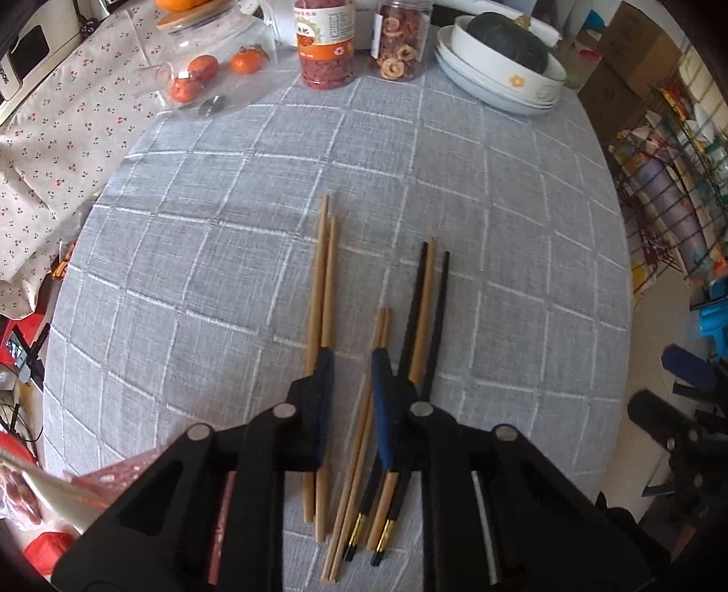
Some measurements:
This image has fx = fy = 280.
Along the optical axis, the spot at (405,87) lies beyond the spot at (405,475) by 0.093 m.
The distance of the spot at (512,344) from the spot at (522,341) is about 0.010 m.
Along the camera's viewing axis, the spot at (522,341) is 0.182 m out.
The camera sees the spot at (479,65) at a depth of 0.204 m.
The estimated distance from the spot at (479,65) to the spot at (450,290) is 0.246 m.
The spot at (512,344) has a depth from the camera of 0.181 m.
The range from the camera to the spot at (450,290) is 0.190 m.
